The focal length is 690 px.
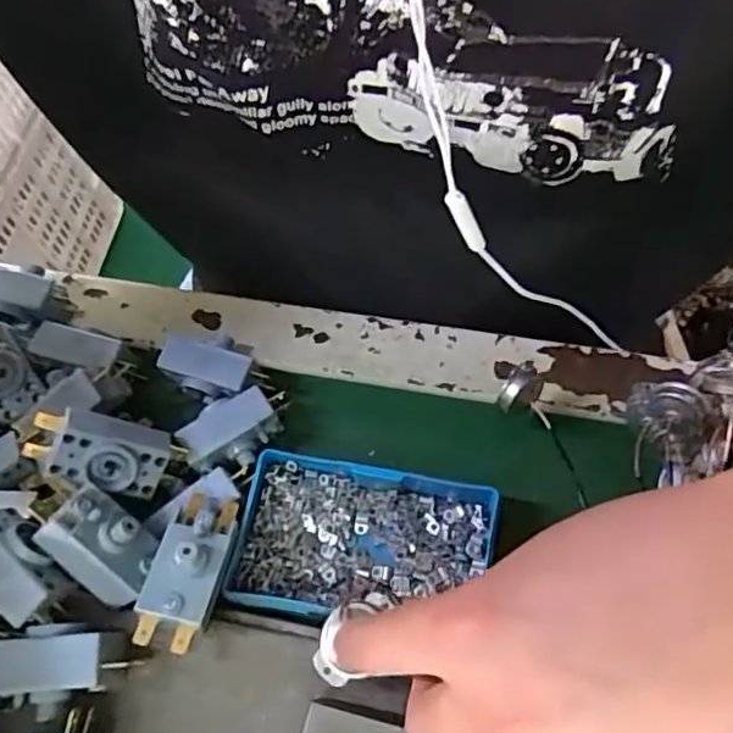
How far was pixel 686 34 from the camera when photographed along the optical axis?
0.715ft

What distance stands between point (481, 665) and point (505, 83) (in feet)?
0.61

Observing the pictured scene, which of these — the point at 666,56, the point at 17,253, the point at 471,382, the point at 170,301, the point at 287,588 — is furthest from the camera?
the point at 17,253

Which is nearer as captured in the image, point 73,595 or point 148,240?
point 73,595

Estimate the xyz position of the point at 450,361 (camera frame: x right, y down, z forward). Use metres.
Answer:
(0.045, -0.003, 0.365)

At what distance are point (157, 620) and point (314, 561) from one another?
7.4 cm

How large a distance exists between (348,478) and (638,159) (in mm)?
191

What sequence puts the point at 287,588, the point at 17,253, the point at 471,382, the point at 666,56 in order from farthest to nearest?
the point at 17,253 > the point at 471,382 > the point at 287,588 > the point at 666,56

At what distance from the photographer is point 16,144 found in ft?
3.17

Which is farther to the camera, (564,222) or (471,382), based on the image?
(471,382)

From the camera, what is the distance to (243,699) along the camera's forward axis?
280 millimetres

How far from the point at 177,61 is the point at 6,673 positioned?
242mm

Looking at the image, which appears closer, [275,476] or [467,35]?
[467,35]

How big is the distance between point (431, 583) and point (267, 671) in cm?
8.1

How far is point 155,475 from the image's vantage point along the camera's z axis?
31.5 cm

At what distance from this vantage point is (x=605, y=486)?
1.126ft

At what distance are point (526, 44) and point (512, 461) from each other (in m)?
0.21

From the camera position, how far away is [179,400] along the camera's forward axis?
1.225 ft

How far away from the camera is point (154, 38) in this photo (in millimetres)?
260

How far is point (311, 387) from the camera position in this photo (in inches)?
14.51

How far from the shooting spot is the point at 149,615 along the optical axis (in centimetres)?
27.9

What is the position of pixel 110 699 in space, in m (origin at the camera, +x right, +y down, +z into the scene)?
(-0.105, 0.136, 0.284)

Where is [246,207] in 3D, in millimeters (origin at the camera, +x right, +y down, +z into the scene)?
(-63, -84, 368)
